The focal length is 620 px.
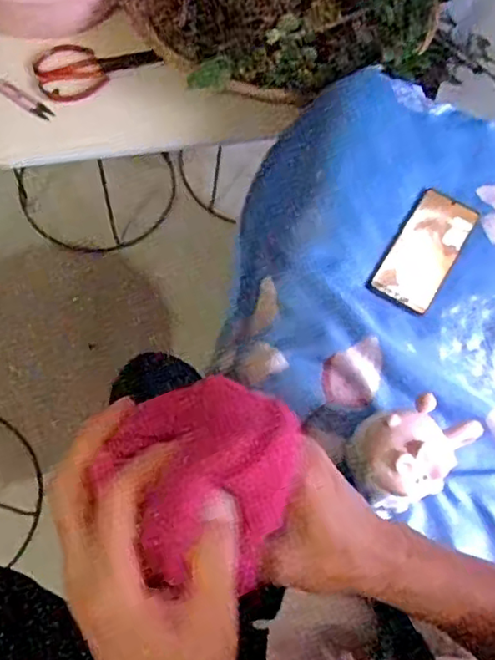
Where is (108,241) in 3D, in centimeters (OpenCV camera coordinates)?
(-31.3, -19.7, 139.6)

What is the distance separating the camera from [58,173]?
1340 millimetres

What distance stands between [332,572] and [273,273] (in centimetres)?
46.4

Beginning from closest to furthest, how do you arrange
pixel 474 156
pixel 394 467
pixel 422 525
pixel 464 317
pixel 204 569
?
1. pixel 204 569
2. pixel 394 467
3. pixel 422 525
4. pixel 464 317
5. pixel 474 156

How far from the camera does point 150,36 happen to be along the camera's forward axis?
95.6 cm

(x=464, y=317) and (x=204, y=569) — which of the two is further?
(x=464, y=317)

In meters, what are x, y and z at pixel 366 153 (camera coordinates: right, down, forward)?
(0.153, -0.228, 0.807)

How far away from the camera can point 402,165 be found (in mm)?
800

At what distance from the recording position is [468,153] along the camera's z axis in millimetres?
809

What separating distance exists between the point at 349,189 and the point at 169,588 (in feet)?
2.00

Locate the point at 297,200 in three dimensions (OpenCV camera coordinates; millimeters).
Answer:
(64, -165, 802)

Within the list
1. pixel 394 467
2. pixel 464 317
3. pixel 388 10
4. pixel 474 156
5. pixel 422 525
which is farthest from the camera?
pixel 388 10

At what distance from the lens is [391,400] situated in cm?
69.7

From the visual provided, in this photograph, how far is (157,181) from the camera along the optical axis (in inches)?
53.82

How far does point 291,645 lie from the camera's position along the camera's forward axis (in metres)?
0.47

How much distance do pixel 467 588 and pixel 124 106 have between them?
1.17 meters

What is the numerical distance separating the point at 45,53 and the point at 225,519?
0.88 meters

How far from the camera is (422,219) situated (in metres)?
0.76

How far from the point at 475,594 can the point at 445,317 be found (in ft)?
1.33

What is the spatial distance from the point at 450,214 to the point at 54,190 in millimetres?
901

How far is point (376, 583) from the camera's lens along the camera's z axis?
356 mm

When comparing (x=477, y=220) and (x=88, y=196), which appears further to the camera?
(x=88, y=196)

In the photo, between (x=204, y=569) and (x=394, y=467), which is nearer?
(x=204, y=569)
